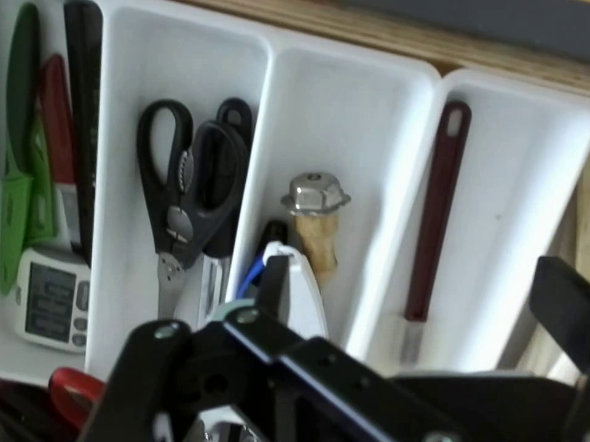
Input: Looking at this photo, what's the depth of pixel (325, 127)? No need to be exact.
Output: about 29 cm
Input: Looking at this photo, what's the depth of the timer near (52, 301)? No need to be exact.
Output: about 36 cm
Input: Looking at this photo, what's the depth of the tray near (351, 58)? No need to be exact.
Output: about 25 cm
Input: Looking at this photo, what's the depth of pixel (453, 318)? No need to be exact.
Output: about 34 cm
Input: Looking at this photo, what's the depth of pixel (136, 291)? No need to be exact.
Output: about 35 cm
